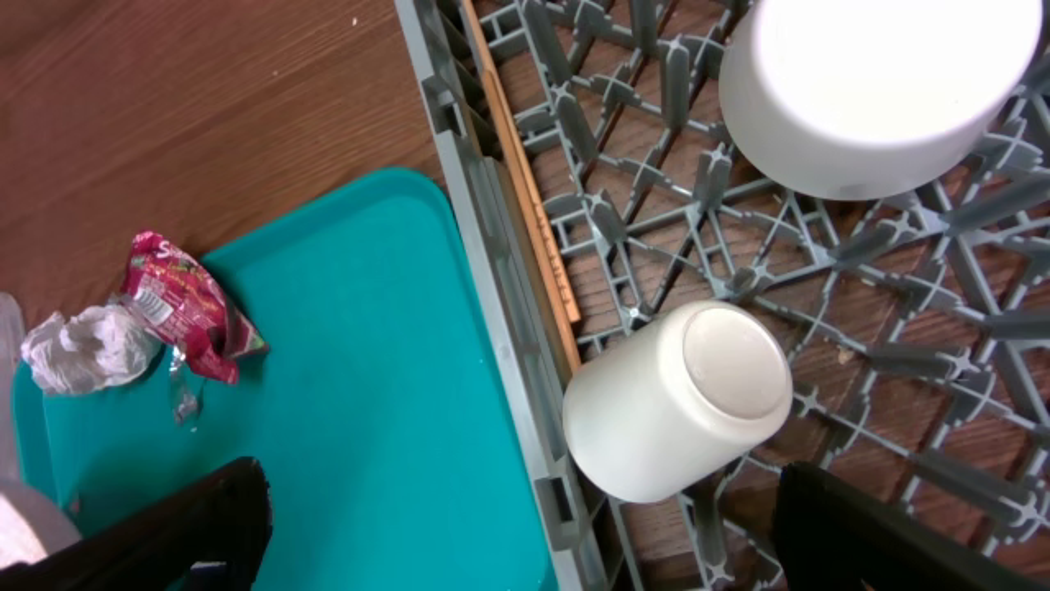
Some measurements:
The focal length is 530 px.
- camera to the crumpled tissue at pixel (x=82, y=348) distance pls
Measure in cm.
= 38.2
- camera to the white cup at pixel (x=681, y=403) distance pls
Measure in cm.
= 19.0
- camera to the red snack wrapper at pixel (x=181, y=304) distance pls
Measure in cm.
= 37.7
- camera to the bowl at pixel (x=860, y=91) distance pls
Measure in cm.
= 20.5
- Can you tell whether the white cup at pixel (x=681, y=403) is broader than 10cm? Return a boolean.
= False
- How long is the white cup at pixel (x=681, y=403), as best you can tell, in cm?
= 9.3
